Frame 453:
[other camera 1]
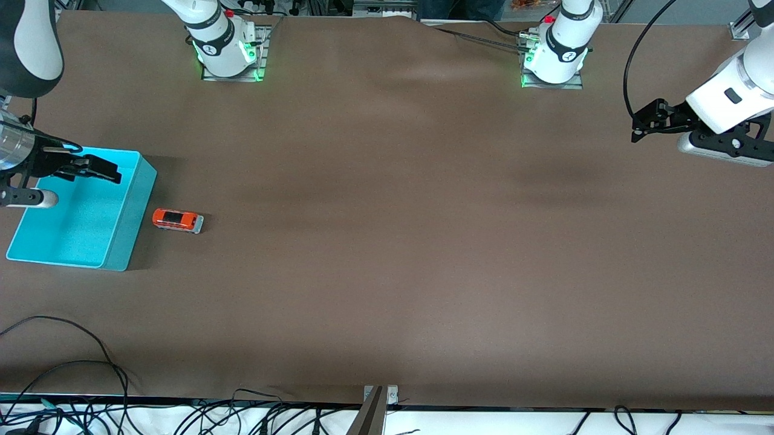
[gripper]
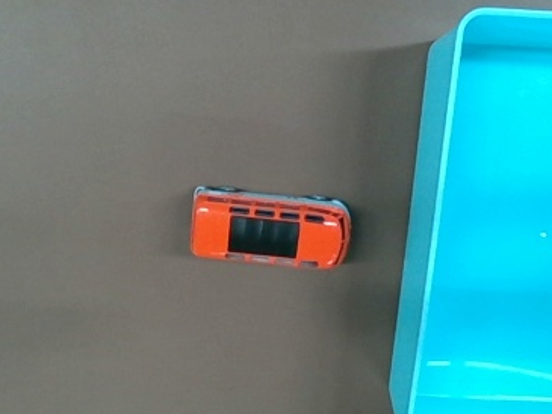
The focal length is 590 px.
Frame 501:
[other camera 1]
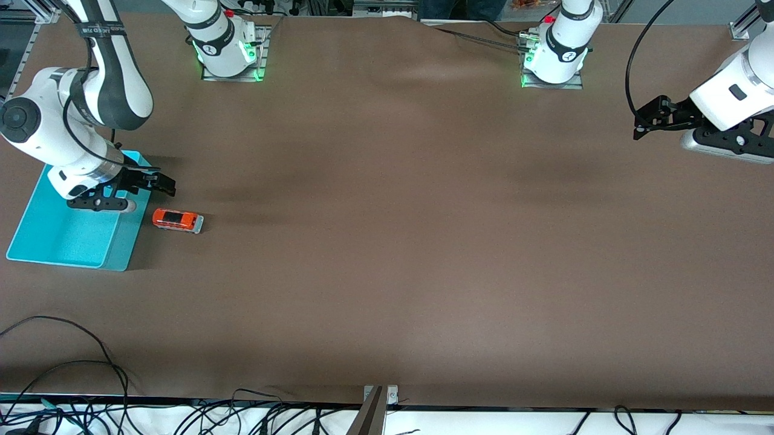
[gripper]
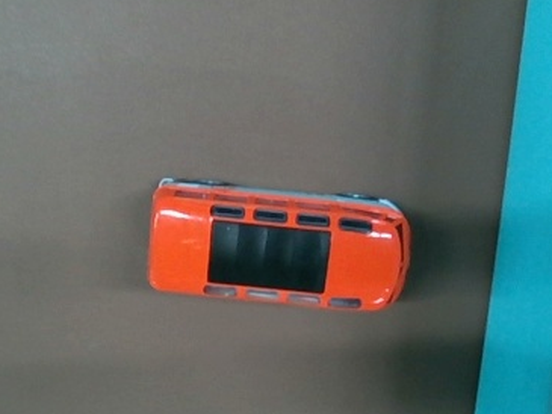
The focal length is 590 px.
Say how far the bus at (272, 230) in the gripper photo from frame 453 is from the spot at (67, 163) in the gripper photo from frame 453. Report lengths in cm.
17.9
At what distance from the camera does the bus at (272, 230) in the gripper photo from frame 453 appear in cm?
42.5
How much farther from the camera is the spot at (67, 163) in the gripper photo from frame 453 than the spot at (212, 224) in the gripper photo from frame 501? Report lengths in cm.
22.2
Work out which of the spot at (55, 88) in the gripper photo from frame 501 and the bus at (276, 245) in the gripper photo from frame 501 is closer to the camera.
bus at (276, 245) in the gripper photo from frame 501
